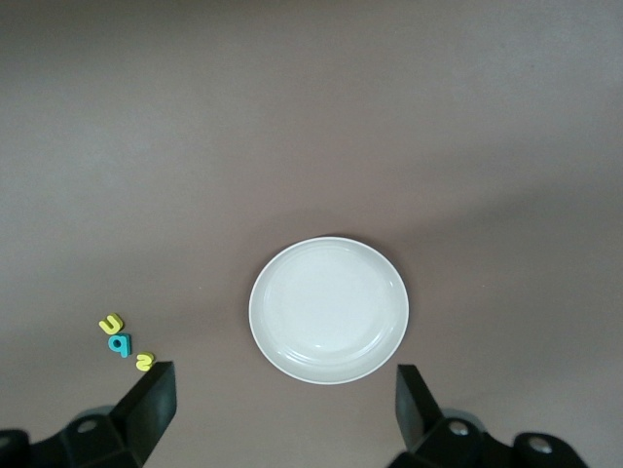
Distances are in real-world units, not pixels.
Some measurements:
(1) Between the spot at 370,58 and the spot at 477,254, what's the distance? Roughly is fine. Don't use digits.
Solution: twenty-seven centimetres
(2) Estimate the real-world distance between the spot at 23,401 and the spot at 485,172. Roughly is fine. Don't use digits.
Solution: sixty-nine centimetres
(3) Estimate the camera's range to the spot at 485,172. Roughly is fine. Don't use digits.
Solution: forty-five centimetres
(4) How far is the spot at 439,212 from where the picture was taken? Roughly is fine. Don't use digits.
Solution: forty-six centimetres
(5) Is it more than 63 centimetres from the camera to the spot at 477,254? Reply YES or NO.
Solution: NO
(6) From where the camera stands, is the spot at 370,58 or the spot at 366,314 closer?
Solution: the spot at 370,58
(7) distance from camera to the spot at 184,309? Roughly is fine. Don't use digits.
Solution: forty-nine centimetres
